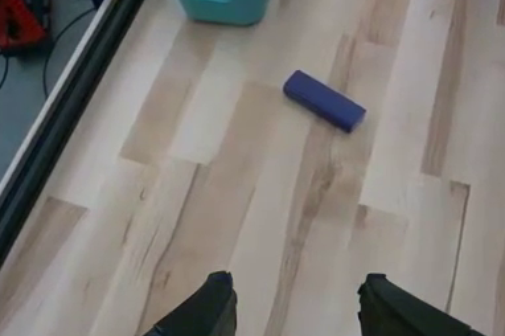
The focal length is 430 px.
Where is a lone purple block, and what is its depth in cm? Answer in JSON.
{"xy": [325, 101], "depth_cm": 38.5}
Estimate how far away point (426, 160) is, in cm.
37.6
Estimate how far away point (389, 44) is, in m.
0.422
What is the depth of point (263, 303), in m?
0.338
